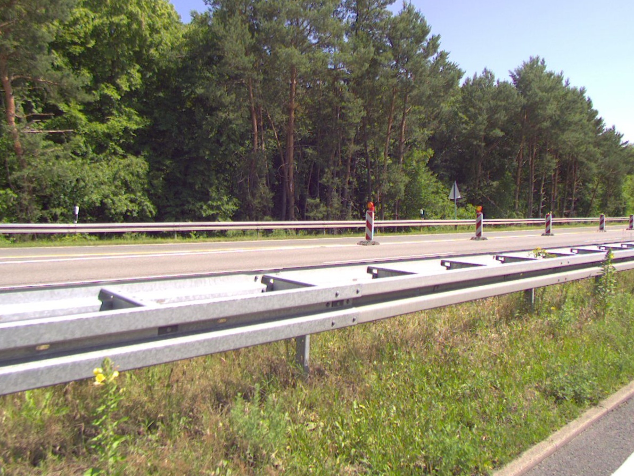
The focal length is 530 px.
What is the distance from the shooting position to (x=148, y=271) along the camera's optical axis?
9683 mm

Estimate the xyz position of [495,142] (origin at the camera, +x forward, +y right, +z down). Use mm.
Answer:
(52776, 17088, -8974)

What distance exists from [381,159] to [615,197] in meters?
55.4

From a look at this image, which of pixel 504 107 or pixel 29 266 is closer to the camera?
pixel 29 266

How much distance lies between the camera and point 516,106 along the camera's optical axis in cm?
4781

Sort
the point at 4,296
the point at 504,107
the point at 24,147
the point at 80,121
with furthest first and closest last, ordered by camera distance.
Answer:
the point at 504,107
the point at 80,121
the point at 24,147
the point at 4,296

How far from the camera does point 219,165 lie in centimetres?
3008

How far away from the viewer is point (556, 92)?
4831cm

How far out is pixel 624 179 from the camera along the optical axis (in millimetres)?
79527

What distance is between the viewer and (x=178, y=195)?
28.2 m

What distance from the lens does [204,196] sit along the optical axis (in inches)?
1116

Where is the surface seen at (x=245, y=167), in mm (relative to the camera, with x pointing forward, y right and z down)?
(29659, -4080, -3847)

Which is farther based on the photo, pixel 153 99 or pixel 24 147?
pixel 153 99

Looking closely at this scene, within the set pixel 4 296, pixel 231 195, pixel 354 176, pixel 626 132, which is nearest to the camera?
pixel 4 296

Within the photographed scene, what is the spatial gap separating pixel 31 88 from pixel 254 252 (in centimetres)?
1855

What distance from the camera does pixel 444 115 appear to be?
51527 mm

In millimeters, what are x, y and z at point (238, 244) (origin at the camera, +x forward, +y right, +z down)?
(18139, -2737, 218)

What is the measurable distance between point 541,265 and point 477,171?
4715cm

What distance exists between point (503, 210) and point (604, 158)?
96.3ft

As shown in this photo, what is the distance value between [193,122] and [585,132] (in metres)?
37.0

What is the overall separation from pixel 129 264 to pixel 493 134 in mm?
42156

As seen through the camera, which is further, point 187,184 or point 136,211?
point 187,184

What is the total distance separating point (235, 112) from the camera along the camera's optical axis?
86.3ft
